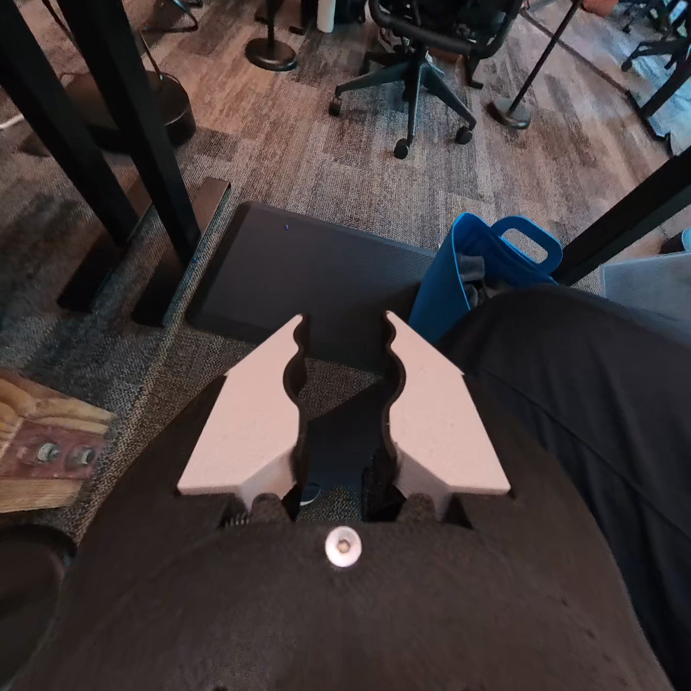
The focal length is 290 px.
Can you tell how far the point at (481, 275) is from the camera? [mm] ~714 mm
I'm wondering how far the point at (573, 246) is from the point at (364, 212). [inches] ~25.4 in
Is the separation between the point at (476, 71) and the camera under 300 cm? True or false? True
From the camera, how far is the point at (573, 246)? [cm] ~72.6 cm
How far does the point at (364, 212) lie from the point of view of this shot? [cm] ~105.8 cm
